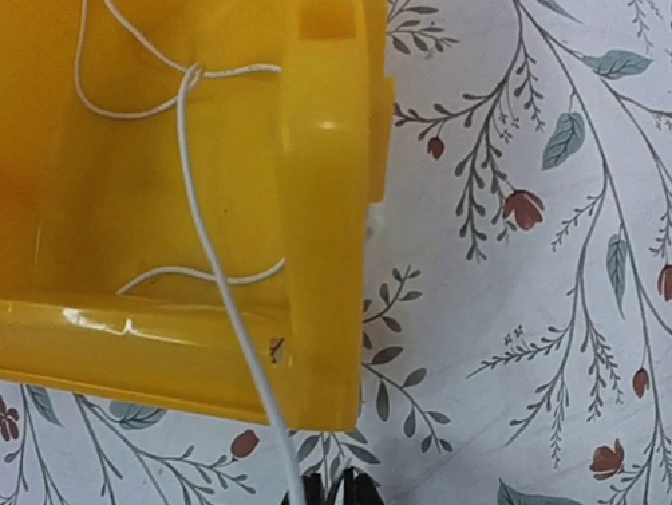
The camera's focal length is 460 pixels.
(1) Tell me how far into the scene the surface at (60, 417) sits, measured from the camera. Report lengths in inches.
Solution: 4.9
(2) Depth to the surface at (562, 292), please. Report lengths in inches.
Solution: 4.6
(3) I'd like the distance from the camera to the surface at (237, 141). Report lengths in inches.
Solution: 5.1
